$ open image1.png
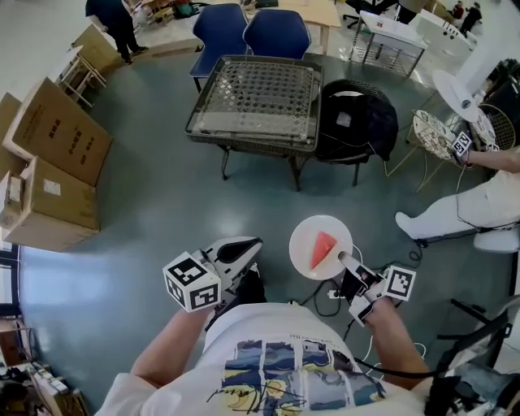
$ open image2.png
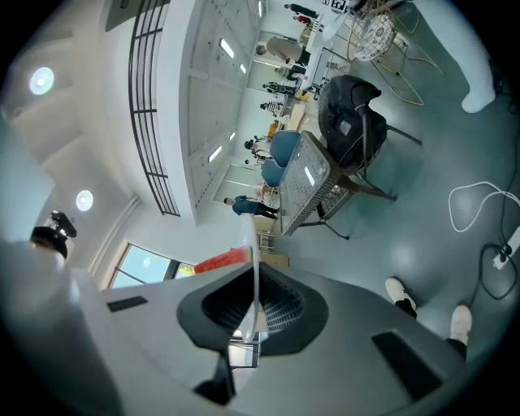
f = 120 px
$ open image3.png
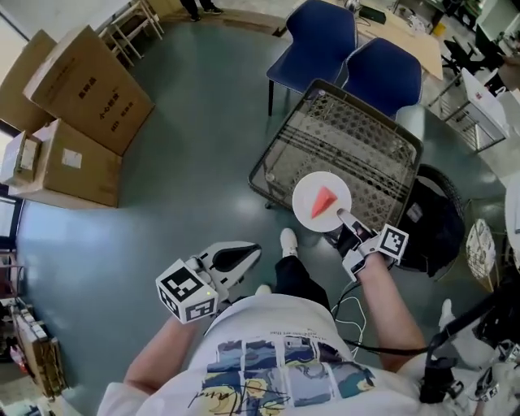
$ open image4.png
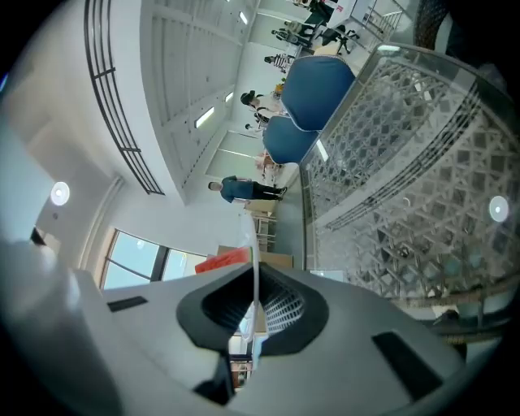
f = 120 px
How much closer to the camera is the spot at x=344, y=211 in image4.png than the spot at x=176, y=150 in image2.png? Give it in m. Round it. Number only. 1.7
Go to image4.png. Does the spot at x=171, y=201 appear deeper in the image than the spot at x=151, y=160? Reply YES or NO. YES
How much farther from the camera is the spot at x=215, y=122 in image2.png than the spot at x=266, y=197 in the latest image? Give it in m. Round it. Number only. 0.5
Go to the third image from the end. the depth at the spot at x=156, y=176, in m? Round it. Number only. 2.8
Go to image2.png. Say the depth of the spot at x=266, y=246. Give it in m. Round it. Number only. 3.2
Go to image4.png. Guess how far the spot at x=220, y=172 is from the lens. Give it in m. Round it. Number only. 4.4
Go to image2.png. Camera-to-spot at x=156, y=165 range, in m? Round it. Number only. 2.6
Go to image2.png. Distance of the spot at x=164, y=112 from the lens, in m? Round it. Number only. 1.5
